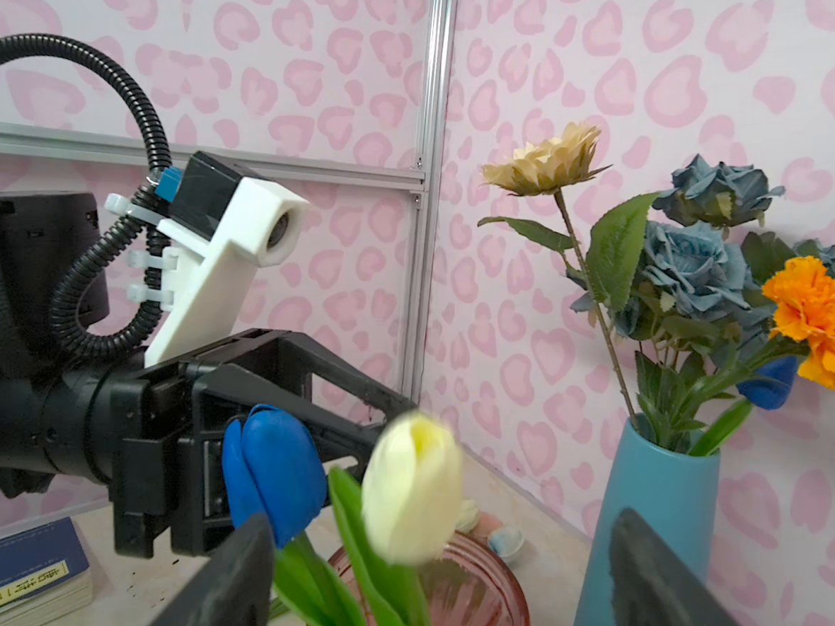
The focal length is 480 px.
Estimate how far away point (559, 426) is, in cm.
65.1
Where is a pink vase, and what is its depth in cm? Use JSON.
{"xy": [478, 605], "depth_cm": 23.4}
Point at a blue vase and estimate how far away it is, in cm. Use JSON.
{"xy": [662, 484], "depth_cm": 36.3}
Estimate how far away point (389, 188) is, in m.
0.786
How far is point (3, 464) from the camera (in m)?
0.212
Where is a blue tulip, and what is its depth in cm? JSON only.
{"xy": [270, 460], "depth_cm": 16.1}
